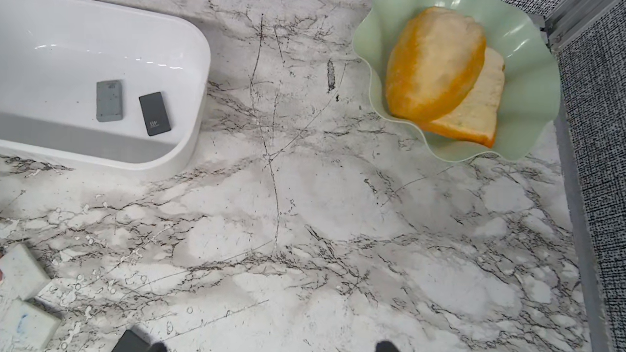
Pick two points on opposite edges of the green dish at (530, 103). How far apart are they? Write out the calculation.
True size ≈ 21.8 cm
Edge pixels: (372, 6), (542, 129)
Size in the image = √((542 - 372)² + (129 - 6)²) = 210 px
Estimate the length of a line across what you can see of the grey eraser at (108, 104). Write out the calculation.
True size ≈ 4.7 cm
Edge pixels: (108, 80), (109, 121)
Size in the image = √((109 - 108)² + (121 - 80)²) = 41 px
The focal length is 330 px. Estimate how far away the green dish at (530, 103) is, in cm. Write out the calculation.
Depth = focal length · true size / size in the image = 330 · 21.8 / 210 = 34.3 cm
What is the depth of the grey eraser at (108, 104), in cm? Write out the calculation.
Depth = focal length · true size / size in the image = 330 · 4.7 / 41 = 37.8 cm
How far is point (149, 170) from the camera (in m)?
0.294
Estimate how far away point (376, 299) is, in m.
0.327
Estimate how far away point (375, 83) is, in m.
0.346
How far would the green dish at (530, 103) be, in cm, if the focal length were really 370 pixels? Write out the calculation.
Depth = focal length · true size / size in the image = 370 · 21.8 / 210 = 38.4 cm
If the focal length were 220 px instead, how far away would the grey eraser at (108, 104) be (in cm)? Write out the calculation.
Depth = focal length · true size / size in the image = 220 · 4.7 / 41 = 25.2 cm
